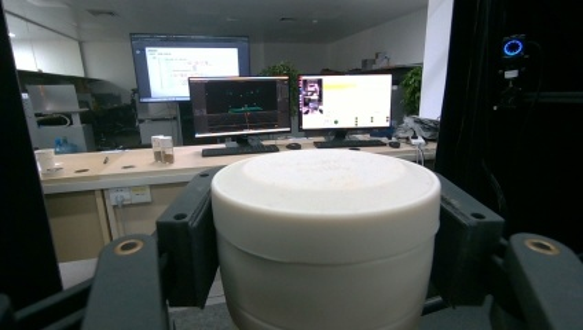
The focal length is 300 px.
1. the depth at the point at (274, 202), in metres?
0.06 metres
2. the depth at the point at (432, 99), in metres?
2.11 metres
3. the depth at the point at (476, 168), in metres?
1.18 metres
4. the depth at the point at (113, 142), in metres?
4.49 metres
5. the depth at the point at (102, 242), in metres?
1.31 metres
